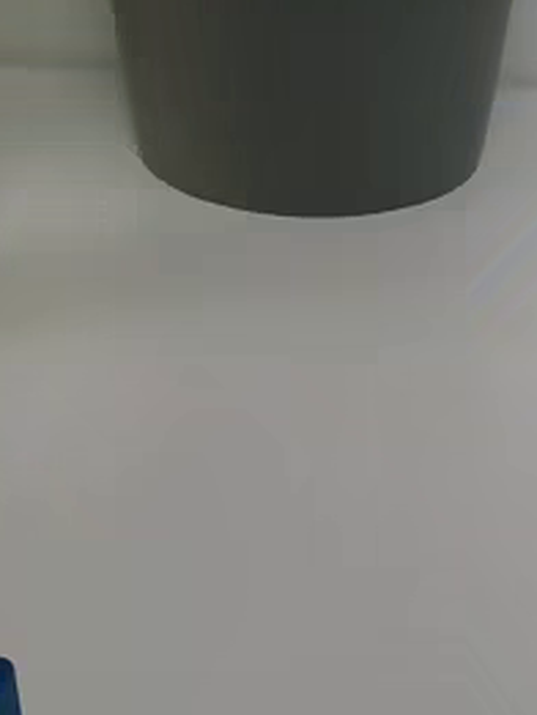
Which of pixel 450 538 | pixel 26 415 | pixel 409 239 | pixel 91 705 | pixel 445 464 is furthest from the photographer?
pixel 409 239

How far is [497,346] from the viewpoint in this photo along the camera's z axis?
1.171ft

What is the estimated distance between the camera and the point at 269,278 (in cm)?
39.6

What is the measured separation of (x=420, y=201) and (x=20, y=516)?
23.2 cm

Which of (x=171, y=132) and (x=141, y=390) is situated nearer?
(x=141, y=390)

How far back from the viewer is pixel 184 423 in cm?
32.2

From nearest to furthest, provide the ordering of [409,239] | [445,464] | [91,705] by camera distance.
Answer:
[91,705]
[445,464]
[409,239]

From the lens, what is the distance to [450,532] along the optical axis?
279 mm

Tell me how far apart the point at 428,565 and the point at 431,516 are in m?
0.019

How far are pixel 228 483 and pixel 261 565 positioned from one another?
34 millimetres

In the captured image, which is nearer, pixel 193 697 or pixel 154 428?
pixel 193 697

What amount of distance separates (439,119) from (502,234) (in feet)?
0.176

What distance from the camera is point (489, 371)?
0.344 metres

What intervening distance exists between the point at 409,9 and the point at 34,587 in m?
0.251

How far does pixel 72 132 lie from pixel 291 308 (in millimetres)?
188

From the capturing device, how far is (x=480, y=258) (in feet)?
1.342

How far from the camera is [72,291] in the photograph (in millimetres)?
387

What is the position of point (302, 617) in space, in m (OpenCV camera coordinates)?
(0.008, 0.062, 0.256)

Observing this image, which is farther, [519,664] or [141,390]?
[141,390]

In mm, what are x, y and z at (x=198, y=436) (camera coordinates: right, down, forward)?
(-19, 23, 316)

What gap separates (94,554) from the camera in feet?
0.905

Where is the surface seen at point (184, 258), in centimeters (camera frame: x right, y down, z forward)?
(-3.0, -3.7, 40.8)

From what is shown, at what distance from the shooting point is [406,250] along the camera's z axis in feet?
1.363
